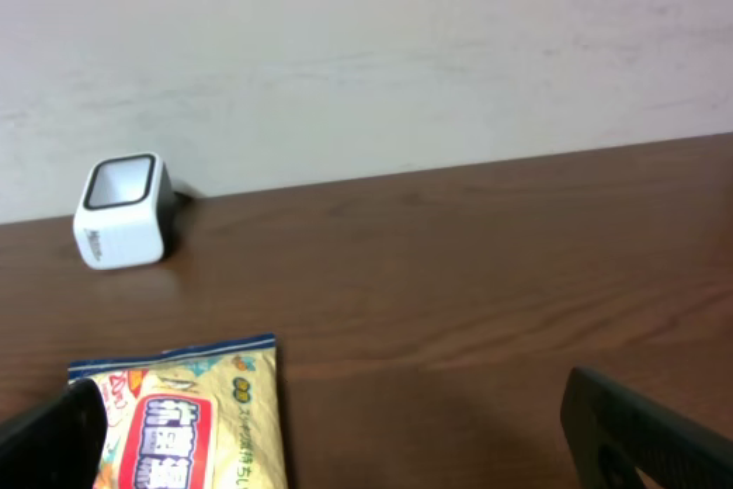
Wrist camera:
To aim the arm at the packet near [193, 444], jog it 2.7 in left and 4.6 in down.
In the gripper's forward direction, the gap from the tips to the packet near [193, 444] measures 3.9 in.
